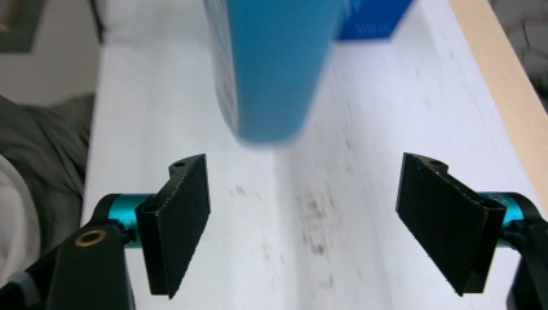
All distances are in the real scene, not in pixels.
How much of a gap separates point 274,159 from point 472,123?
256 mm

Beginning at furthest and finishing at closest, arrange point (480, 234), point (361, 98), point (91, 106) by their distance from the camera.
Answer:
point (91, 106) → point (361, 98) → point (480, 234)

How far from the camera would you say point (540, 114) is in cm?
38.9

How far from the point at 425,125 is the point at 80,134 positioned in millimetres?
439

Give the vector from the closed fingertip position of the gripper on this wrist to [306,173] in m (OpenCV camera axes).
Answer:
(0.029, 0.015, 0.203)

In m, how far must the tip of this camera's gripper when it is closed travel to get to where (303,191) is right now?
0.200

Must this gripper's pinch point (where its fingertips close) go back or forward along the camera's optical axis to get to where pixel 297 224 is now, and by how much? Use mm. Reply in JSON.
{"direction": "forward", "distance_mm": 183}

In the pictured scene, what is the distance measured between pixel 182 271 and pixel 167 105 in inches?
11.51

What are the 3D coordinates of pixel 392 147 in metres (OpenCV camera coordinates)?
(0.141, -0.008, 0.333)

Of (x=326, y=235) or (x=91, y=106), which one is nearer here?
(x=326, y=235)

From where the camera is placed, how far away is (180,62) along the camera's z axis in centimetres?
35.8

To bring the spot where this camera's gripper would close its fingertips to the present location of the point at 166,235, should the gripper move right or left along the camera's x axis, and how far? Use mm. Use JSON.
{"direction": "left", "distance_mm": 35}

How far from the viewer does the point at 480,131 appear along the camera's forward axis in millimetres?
349

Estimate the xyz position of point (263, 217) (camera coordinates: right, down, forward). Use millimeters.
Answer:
(-11, 66, 296)

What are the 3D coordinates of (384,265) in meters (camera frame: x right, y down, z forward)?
(0.113, 0.113, 0.286)

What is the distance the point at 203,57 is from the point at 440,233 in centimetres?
34.7

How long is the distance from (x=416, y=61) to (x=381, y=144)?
14.1 centimetres

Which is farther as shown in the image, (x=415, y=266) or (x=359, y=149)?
(x=359, y=149)

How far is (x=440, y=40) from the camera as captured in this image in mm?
397

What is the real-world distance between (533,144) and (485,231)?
42.2cm

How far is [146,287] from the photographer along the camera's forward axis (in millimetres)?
267

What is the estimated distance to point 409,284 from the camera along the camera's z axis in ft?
0.920

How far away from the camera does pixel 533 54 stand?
49.50 inches

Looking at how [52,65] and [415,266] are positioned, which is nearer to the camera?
[415,266]

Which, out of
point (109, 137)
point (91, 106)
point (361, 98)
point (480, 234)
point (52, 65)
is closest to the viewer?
point (480, 234)

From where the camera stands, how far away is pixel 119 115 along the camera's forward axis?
32.8cm

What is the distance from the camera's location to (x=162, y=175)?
0.306 metres
